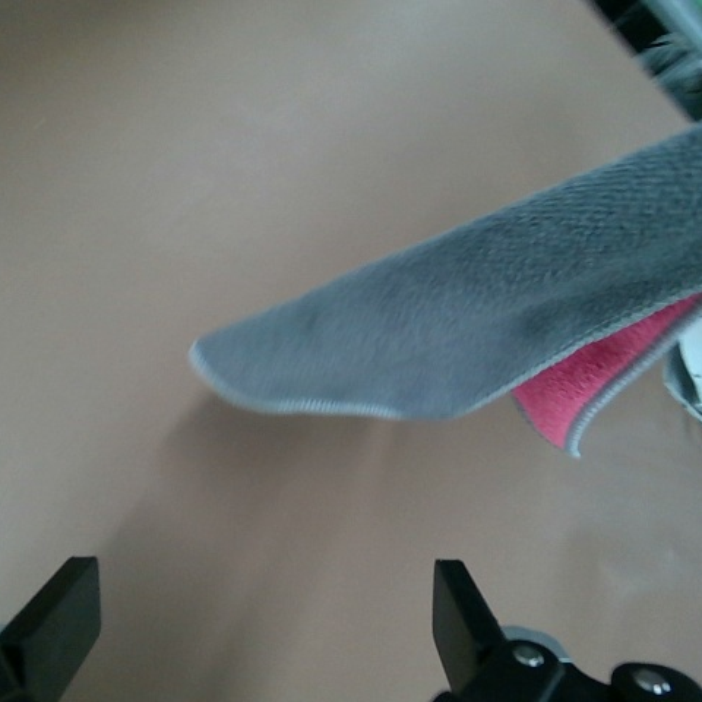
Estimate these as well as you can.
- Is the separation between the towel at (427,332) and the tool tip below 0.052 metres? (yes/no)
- no
